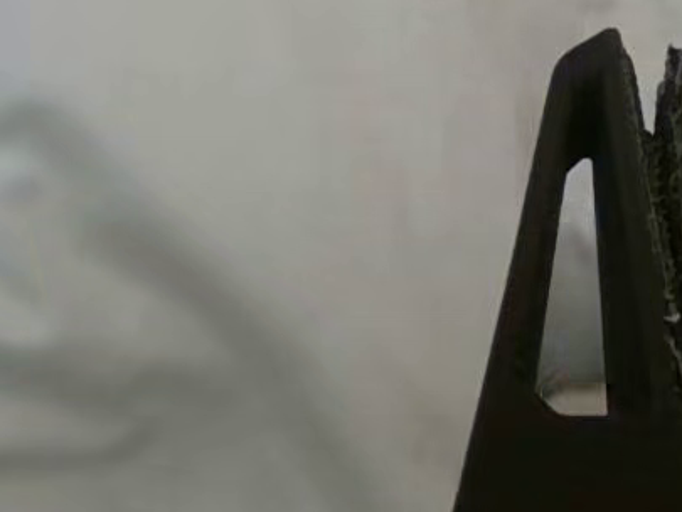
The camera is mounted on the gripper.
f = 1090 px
A string stretched from point (265,347) to point (133,103) would measure 0.068 m.
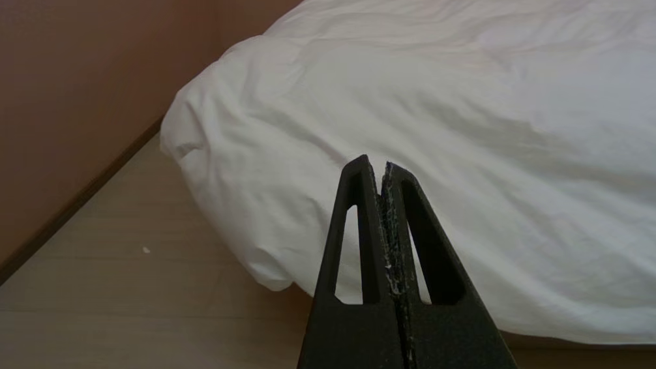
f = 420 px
A string stretched from point (575,65) to point (92,242) would measure 1.251 m.
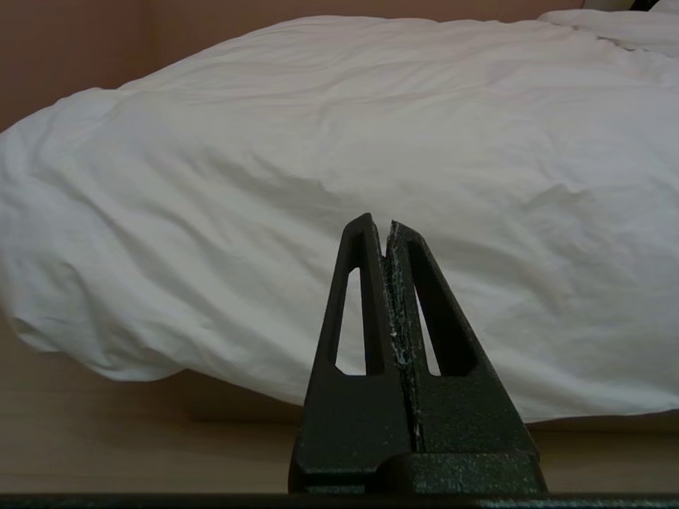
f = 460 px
A string stretched from point (33,482) to point (80,418) would measure 0.135 m.
